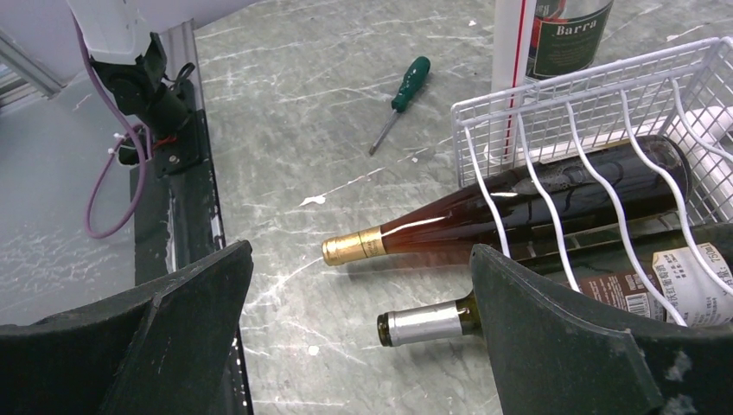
My fingers vs the bottle at (451, 224): how far apart, left to right in cm? Answer in JSON. Use signs: + is right. Answer: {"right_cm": 7.7}
The distance from the gripper fingertips to the gold foil cap is what in cm? Answer in JSON. Answer: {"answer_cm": 21.7}
Is the green-handled screwdriver right of the gripper or left of it? Answer in JSON. Answer: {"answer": "right"}
would 20 centimetres of forward travel leave the gripper short of the green-handled screwdriver
Answer in JSON. Answer: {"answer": true}
